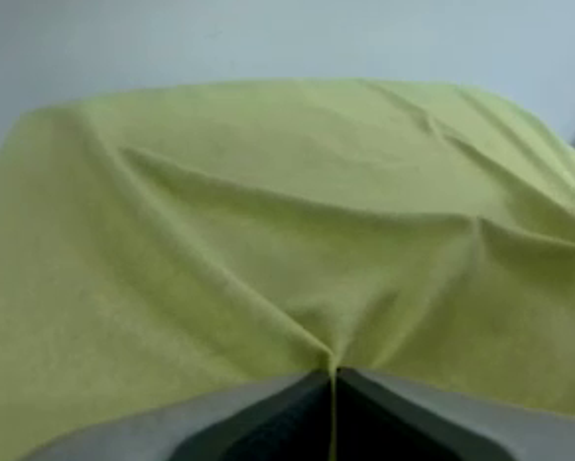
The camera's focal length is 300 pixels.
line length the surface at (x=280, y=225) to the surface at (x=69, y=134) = 24.0 centimetres
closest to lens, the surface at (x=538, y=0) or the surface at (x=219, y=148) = The surface at (x=219, y=148)
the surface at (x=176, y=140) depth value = 26.1 centimetres
